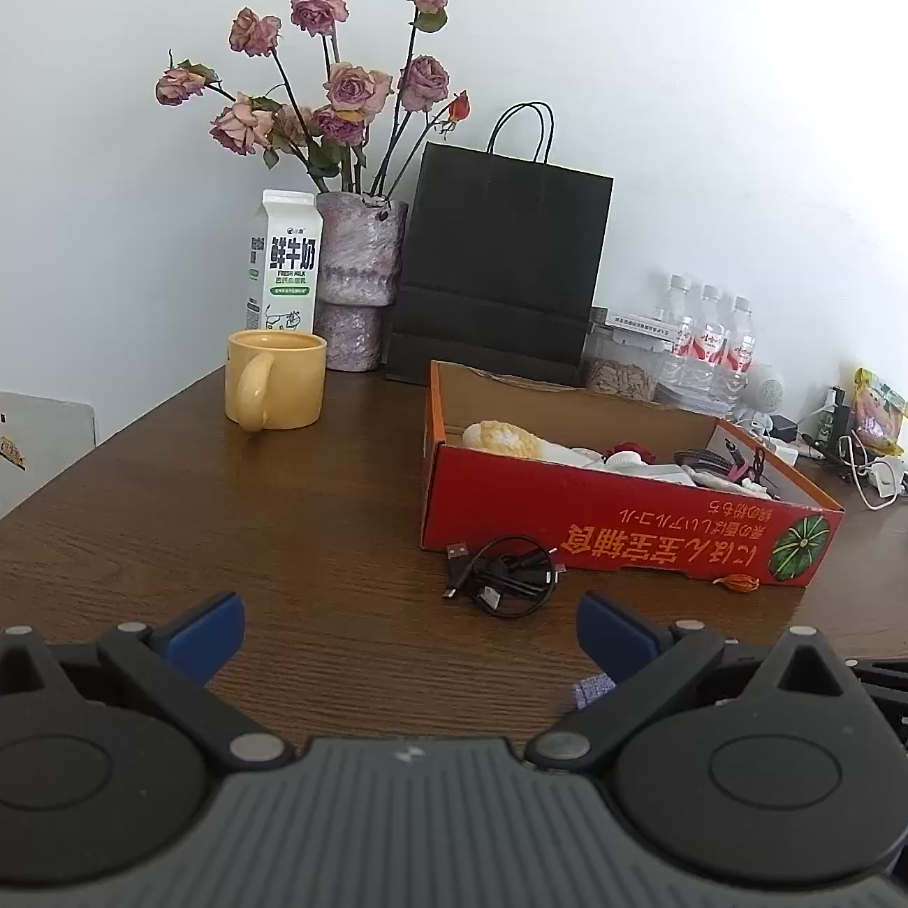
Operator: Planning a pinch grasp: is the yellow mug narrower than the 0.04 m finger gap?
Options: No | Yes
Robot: No
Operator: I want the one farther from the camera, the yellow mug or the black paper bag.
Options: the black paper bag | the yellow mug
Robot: the black paper bag
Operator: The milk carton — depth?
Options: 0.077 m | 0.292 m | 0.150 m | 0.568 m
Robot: 0.568 m
